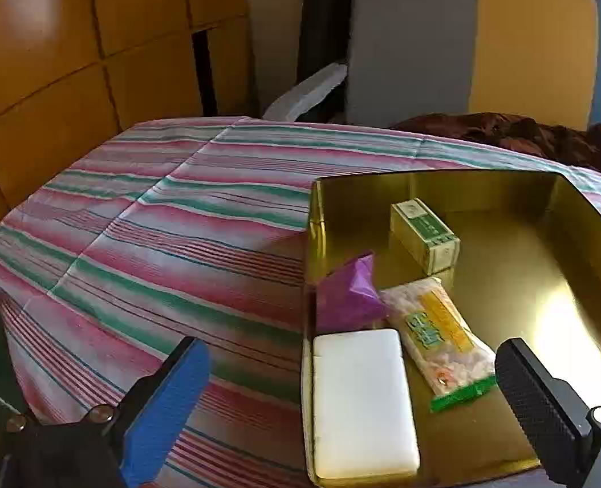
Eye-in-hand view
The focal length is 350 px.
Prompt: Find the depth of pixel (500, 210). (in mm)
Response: about 337 mm

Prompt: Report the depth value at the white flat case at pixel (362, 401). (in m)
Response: about 0.188 m

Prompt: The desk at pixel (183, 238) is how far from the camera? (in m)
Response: about 0.369 m

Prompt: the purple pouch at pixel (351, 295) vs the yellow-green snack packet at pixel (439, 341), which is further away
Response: the purple pouch

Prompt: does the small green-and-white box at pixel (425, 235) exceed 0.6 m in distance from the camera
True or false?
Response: false

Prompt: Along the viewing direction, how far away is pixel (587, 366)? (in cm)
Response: about 18.8 cm

